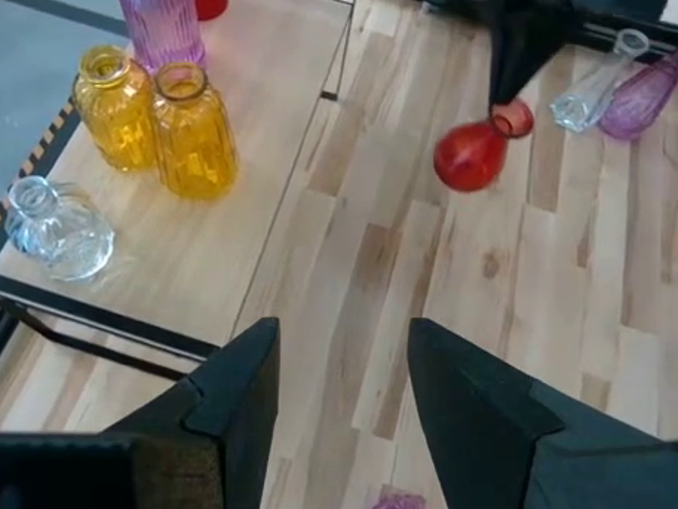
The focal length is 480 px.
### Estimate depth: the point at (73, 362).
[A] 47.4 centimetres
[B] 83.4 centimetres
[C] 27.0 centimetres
A

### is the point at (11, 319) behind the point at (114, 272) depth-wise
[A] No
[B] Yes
B

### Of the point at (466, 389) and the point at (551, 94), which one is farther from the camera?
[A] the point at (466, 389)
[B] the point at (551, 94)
B

